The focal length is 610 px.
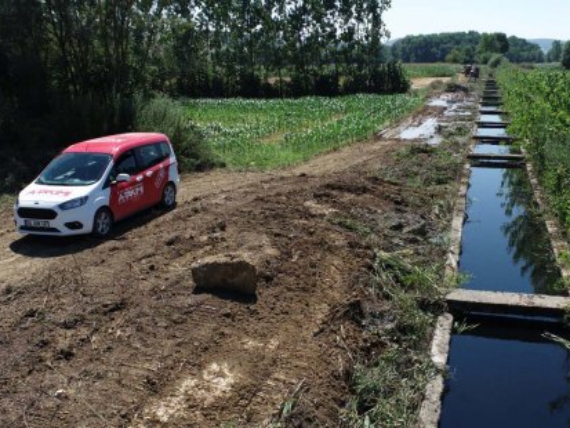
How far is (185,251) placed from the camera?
945 centimetres

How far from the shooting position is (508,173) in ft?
63.5

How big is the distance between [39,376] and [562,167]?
1146 cm

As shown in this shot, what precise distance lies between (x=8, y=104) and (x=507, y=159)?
15.5m

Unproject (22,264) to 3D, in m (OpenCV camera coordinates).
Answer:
(-4.05, 0.78, 9.88)

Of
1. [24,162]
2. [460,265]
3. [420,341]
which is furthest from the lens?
[24,162]

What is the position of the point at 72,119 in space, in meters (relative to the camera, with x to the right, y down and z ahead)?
(-6.16, -2.76, 18.44)

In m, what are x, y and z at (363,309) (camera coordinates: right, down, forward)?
(1.06, 1.29, 8.12)

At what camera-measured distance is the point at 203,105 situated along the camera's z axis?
3991 cm

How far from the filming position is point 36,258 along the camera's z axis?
10.1m

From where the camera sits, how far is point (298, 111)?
35381 mm

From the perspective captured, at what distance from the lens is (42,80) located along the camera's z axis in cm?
1969

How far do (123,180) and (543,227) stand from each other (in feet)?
29.1

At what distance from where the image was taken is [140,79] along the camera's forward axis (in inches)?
887

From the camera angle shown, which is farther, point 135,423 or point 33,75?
point 33,75

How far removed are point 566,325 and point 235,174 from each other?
11.3m

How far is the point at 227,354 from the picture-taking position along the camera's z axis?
666cm

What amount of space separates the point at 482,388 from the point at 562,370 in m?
1.23

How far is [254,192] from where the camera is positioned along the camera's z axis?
44.4 feet

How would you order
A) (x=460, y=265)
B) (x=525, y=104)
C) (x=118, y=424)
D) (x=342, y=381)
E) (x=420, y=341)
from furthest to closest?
(x=525, y=104), (x=460, y=265), (x=420, y=341), (x=342, y=381), (x=118, y=424)

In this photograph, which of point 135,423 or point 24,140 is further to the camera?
point 24,140

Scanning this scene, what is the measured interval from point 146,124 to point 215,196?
588cm

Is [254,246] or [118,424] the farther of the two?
[254,246]
